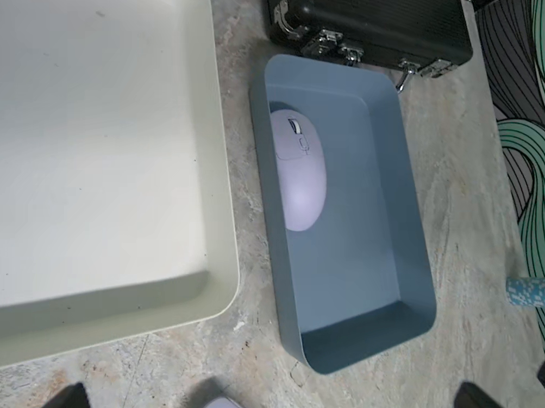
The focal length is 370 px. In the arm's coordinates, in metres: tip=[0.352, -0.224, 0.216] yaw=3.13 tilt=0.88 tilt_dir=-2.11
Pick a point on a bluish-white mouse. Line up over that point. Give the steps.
Bluish-white mouse: pixel (299, 150)
Going straight down, the gripper lands at: (133, 335)
Error right in the picture ≈ 0.131 m
Error up in the picture ≈ 0.141 m
Picture right, in the arm's axes = (cos(yaw), sin(yaw)) = (cos(3.13), sin(3.13)) = (-1.000, 0.012)
Picture up, in the arm's axes = (-sin(yaw), cos(yaw)) = (-0.012, -1.000)
Move = error right * picture right + error up * picture up = 0.131 * (-1.000, 0.012) + 0.141 * (-0.012, -1.000) = (-0.133, -0.139) m
Goal = tip + move = (0.352, -0.224) + (-0.133, -0.139) = (0.219, -0.363) m
Length of the move = sqrt((-0.133)^2 + (-0.139)^2) = 0.192 m
Lined up before moving (within 0.02 m)? 0.192 >= 0.02, so no
